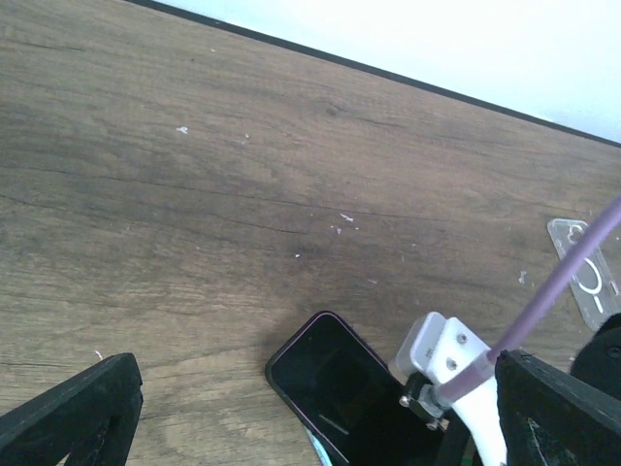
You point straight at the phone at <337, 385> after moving 17 millimetres to the right and 154 millimetres down.
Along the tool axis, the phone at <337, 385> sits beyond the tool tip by 144 millimetres.
